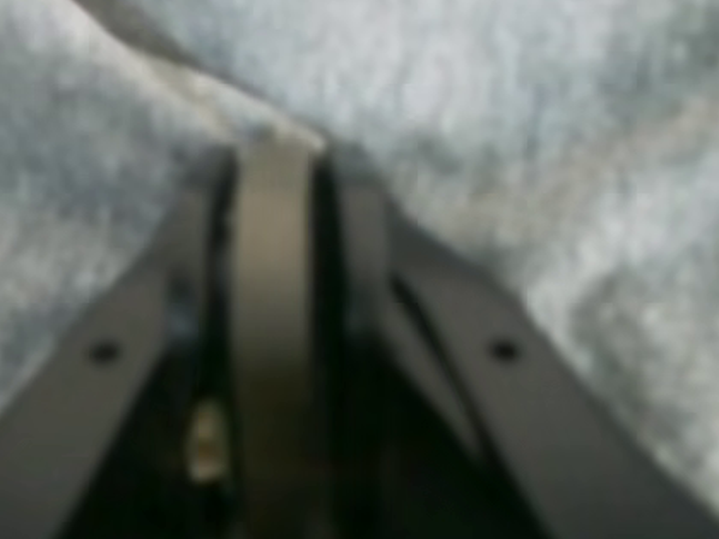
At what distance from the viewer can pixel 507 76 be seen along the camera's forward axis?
113mm

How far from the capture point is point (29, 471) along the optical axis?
0.068m

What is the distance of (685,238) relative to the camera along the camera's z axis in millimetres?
108

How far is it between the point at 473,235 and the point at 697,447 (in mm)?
33

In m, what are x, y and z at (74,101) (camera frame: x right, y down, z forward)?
(-0.035, -0.020, 0.112)

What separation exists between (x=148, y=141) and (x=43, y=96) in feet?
0.047

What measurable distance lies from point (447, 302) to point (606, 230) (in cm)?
2.7

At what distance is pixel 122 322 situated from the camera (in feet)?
0.284

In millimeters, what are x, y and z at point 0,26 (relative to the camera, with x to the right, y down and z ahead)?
(-43, -29, 111)

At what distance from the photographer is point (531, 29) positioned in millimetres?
113

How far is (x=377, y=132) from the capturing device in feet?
0.374

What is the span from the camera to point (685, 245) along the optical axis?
0.353 ft

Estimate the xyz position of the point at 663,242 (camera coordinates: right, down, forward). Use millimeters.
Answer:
(34, -3, 108)

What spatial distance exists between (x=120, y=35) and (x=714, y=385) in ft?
0.270

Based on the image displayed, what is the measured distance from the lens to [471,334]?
0.281ft

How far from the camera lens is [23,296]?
115 millimetres

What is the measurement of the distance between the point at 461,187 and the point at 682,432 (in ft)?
0.121
